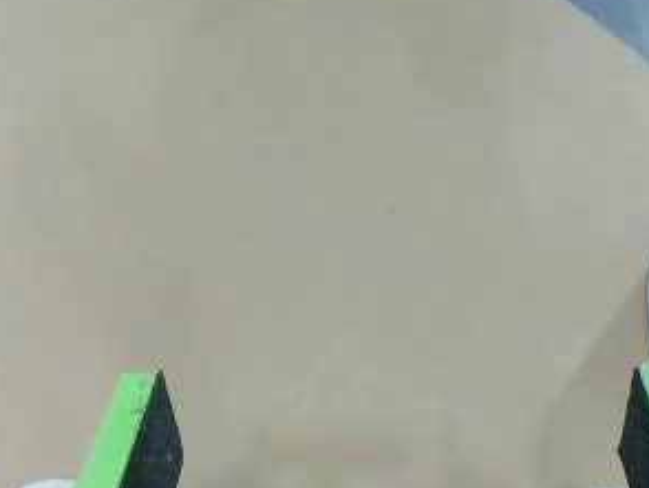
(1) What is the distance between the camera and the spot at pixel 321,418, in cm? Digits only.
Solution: 44
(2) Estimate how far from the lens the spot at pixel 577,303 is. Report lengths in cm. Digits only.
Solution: 46
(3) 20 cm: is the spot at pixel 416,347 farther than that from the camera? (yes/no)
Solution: Yes.
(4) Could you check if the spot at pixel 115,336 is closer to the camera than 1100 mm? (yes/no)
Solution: Yes.
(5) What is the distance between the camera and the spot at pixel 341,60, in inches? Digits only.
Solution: 20
